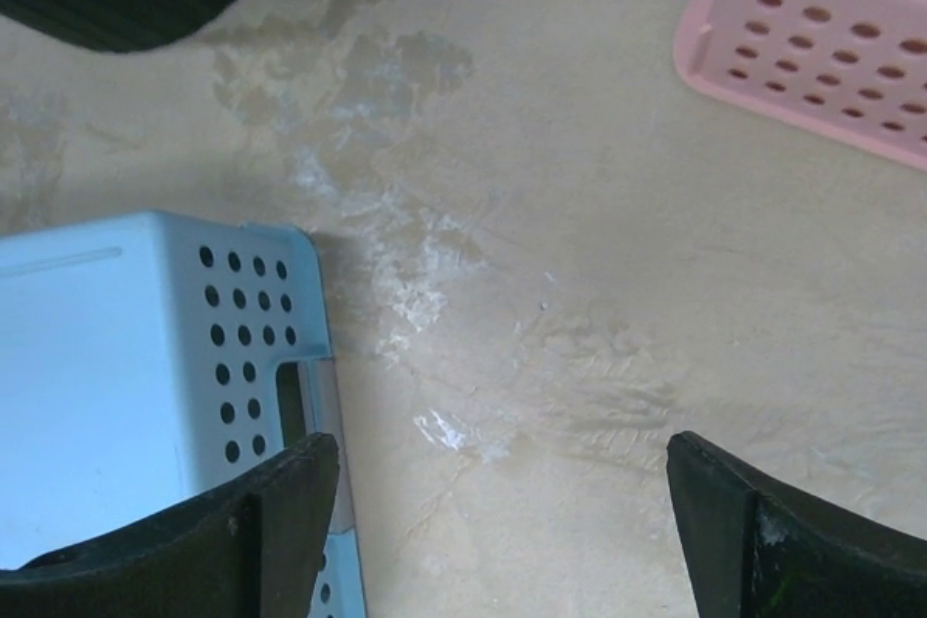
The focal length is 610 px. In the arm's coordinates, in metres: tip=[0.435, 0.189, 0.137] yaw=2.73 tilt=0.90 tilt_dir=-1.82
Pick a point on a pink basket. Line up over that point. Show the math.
Pink basket: at (884, 76)
Where the gripper would land: (557, 414)
Offset right in the picture ≈ 0.113 m
Offset up in the picture ≈ 0.114 m
Picture right, in the arm's axes = (cos(yaw), sin(yaw)) = (cos(2.73), sin(2.73)) = (-0.916, 0.400)
Picture up, in the arm's axes = (-sin(yaw), cos(yaw)) = (-0.400, -0.916)
Move = offset right × picture right + offset up × picture up = 0.113 × (-0.916, 0.400) + 0.114 × (-0.400, -0.916) = (-0.149, -0.059) m
Target = tip + move = (0.435, 0.189) + (-0.149, -0.059) = (0.286, 0.130) m
Distance to move = √((-0.149)² + (-0.059)²) = 0.160 m
Lined up to begin with (within 0.02 m)? 0.160 ≥ 0.02, so no
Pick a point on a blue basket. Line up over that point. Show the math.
Blue basket: at (166, 360)
Where the gripper would land: (557, 414)
Offset right in the picture ≈ -0.123 m
Offset up in the picture ≈ 0.022 m
Picture right, in the arm's axes = (cos(yaw), sin(yaw)) = (cos(2.73), sin(2.73)) = (-0.916, 0.400)
Picture up, in the arm's axes = (-sin(yaw), cos(yaw)) = (-0.400, -0.916)
Move = offset right × picture right + offset up × picture up = -0.123 × (-0.916, 0.400) + 0.022 × (-0.400, -0.916) = (0.104, -0.069) m
Target = tip + move = (0.435, 0.189) + (0.104, -0.069) = (0.539, 0.120) m
Distance to move = √(0.104² + (-0.069)²) = 0.125 m
Lined up to begin with (within 0.02 m)? 0.125 ≥ 0.02, so no
